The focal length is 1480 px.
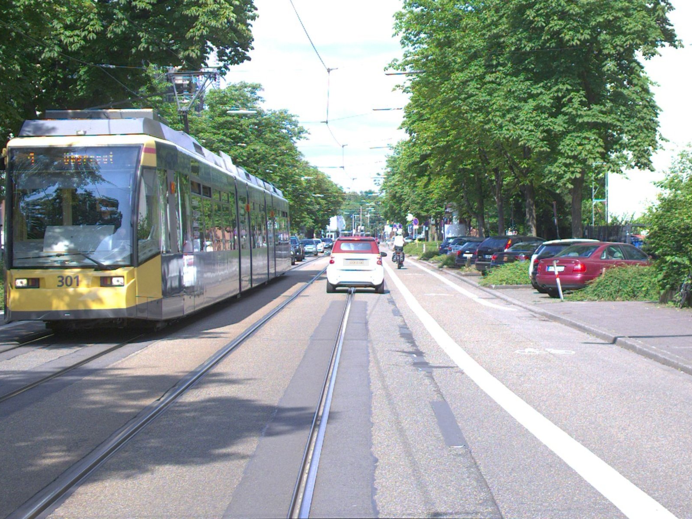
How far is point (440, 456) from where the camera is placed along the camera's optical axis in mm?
10400

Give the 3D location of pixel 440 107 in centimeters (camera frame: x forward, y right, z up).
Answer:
(7439, 477, 756)

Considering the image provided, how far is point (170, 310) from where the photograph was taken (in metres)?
21.7

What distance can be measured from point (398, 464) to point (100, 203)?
17502mm

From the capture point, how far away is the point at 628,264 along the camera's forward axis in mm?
36877

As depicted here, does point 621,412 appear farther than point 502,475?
Yes

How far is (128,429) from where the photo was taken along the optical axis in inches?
468

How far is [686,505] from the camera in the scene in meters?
8.48

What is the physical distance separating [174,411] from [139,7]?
3531cm

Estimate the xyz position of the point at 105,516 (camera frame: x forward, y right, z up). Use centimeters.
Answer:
(808, -131, -139)

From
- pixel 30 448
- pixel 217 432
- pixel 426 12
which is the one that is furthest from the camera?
pixel 426 12

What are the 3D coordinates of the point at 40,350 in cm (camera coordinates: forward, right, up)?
(2048, -420, -125)

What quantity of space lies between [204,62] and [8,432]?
111ft

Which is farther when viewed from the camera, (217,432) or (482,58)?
(482,58)

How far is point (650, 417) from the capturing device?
1254 cm

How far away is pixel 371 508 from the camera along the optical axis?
8376 millimetres

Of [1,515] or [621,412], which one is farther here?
[621,412]

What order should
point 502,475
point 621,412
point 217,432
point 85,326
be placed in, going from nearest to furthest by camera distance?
point 502,475 < point 217,432 < point 621,412 < point 85,326

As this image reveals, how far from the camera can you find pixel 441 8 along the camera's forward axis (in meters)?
59.7

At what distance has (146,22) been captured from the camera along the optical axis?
143ft

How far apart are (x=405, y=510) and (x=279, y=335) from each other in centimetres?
1487

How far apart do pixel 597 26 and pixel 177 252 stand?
24.2m

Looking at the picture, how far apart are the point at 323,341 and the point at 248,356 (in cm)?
248
